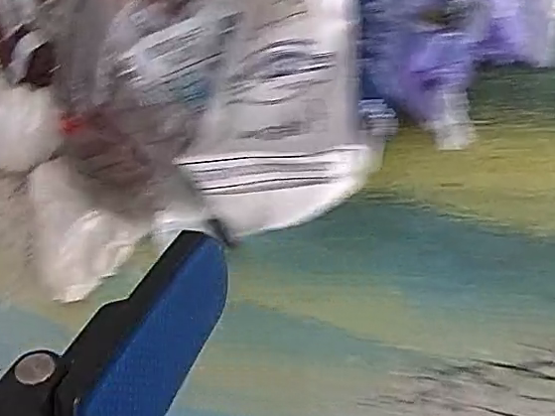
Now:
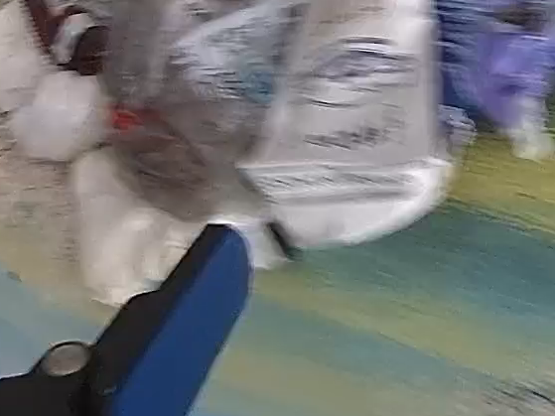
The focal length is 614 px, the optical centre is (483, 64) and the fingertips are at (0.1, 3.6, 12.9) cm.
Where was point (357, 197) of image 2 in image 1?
[284, 184]
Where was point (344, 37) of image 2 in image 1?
[272, 41]
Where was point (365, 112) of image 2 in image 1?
[290, 107]
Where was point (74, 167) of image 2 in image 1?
[31, 176]
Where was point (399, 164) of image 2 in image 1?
[320, 152]
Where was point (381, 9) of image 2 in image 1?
[307, 13]
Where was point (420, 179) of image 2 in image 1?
[340, 164]
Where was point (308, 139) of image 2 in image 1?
[239, 135]
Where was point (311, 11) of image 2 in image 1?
[245, 20]
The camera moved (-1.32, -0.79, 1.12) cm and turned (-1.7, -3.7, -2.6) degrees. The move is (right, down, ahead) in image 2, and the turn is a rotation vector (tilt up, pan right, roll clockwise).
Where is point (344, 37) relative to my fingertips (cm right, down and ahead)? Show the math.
Match in image 1: (272, 41)
Lens distortion: too large to triangulate
Estimated depth ≈ 18.5 cm
Right of the camera = (x - centre x) × depth / focal length = (344 - 483) × 18.5 / 614 = -4.2 cm
Down from the camera = (y - centre y) × depth / focal length = (37 - 64) × 18.5 / 614 = -0.8 cm
From the fingertips = (right, down, depth) - fingertips = (-4.2, -0.8, 18.5) - (0.1, 3.6, 12.9) = (-4.3, -4.4, 5.6) cm
Between the fingers? no
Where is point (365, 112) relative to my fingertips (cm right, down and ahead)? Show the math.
Match in image 1: (290, 107)
Lens distortion: too large to triangulate
Estimated depth ≈ 16.4 cm
Right of the camera = (x - centre x) × depth / focal length = (365 - 483) × 16.4 / 614 = -3.2 cm
Down from the camera = (y - centre y) × depth / focal length = (112 - 64) × 16.4 / 614 = 1.3 cm
From the fingertips = (right, down, depth) - fingertips = (-3.2, 1.3, 16.4) - (0.1, 3.6, 12.9) = (-3.3, -2.3, 3.5) cm
Between the fingers? no
